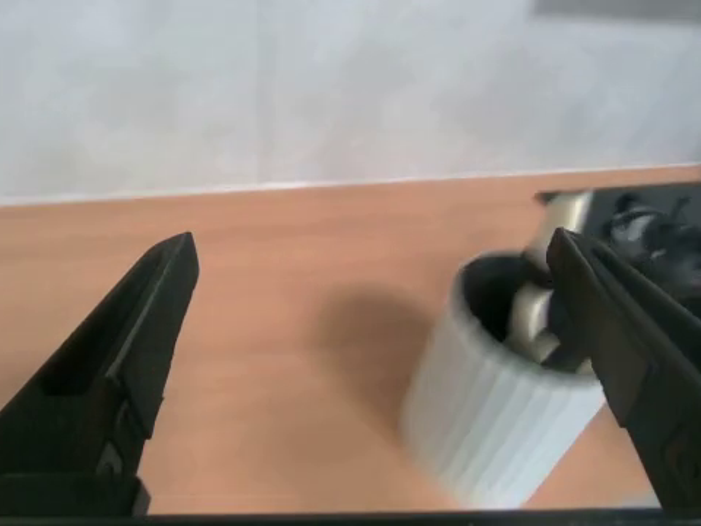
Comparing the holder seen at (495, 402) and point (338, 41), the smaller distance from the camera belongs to the holder seen at (495, 402).
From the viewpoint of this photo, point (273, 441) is four hundred seventy-three millimetres away.
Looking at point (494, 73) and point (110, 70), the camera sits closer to point (110, 70).
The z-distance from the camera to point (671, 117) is eight hundred forty-four millimetres.
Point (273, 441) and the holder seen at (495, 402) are two hundred twenty-five millimetres apart.
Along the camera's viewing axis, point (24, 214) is six hundred seventy-three millimetres out.
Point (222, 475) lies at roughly four hundred forty-one millimetres from the camera.
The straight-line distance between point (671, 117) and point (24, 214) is one thousand sixty-seven millimetres.
